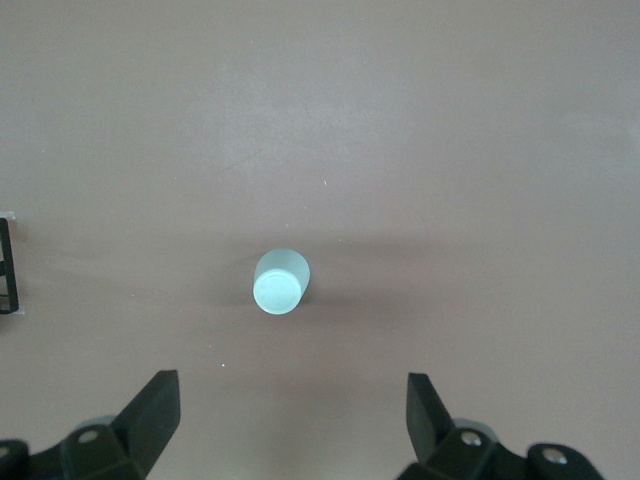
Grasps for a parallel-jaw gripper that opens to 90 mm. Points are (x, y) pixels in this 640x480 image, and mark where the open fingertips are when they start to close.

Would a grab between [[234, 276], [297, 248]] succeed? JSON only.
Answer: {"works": false, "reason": "slips"}

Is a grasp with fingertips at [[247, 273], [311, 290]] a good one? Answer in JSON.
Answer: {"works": true}

